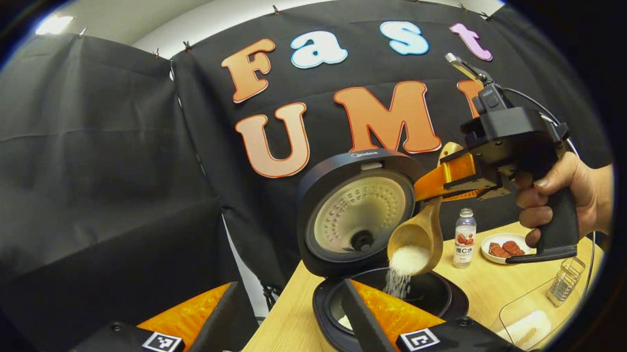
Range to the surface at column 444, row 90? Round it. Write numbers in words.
Sixty-five centimetres

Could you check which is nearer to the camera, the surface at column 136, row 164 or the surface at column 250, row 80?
The surface at column 136, row 164

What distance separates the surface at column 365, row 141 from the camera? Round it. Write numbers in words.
Seventy-six centimetres

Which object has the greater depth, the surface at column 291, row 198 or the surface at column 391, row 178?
The surface at column 291, row 198

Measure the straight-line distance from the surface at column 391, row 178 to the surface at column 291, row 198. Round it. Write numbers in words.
Sixty-three centimetres

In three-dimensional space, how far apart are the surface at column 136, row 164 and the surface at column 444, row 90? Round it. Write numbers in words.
One hundred seventeen centimetres

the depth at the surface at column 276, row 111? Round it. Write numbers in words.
Eighty-two centimetres

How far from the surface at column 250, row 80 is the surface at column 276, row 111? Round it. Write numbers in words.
Twenty-two centimetres

